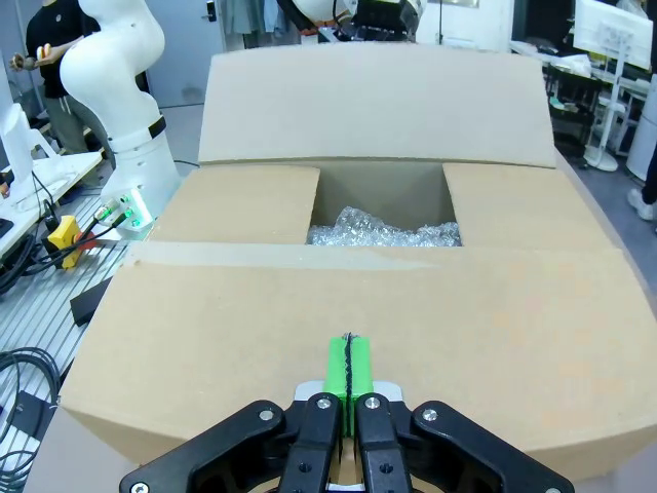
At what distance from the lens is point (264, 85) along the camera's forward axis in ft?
1.033

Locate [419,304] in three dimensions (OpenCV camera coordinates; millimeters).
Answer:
(46, 26, 186)

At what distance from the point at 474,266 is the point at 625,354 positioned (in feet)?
0.340

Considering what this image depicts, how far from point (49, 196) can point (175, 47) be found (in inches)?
131.96

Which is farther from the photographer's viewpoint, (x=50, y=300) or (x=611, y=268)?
(x=50, y=300)

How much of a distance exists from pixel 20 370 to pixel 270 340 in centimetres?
55.9

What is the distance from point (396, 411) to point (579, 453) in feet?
0.373

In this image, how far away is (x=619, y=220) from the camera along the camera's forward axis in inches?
70.52

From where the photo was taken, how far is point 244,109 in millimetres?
322

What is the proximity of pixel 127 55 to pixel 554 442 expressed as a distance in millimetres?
695

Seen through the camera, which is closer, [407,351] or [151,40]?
[407,351]

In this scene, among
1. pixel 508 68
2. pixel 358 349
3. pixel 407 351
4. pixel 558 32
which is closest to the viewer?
pixel 358 349

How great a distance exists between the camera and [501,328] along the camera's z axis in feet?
0.559

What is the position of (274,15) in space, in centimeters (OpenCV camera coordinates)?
(-54.5, -237.6, 313.7)

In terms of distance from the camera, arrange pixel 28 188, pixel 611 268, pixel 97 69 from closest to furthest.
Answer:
pixel 611 268, pixel 97 69, pixel 28 188

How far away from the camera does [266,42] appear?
11.582 ft

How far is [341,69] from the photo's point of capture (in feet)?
0.996

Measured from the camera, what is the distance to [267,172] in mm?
319

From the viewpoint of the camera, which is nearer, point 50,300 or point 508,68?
point 508,68

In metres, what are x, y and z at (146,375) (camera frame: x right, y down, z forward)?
(-0.091, 0.060, 0.163)

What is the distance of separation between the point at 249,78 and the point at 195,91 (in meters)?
3.880

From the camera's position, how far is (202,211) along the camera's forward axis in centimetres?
27.2

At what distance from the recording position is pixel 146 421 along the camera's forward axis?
0.143 m
